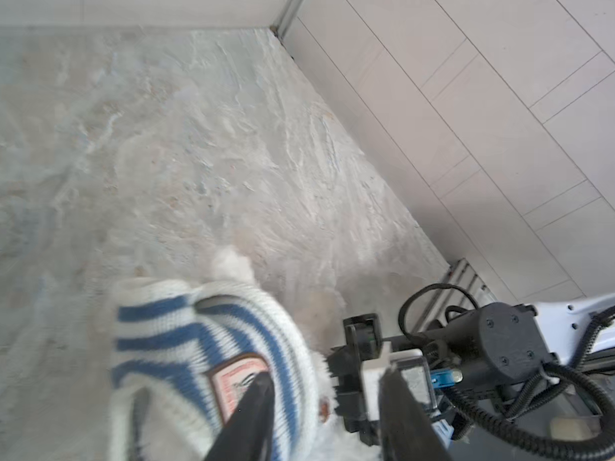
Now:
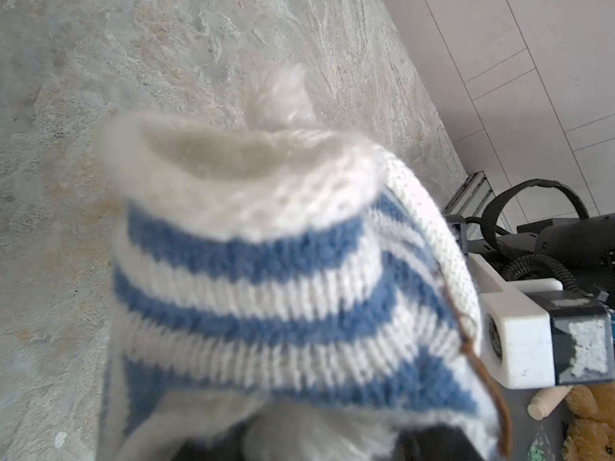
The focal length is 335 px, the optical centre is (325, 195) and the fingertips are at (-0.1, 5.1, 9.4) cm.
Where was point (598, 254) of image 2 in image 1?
[467, 341]
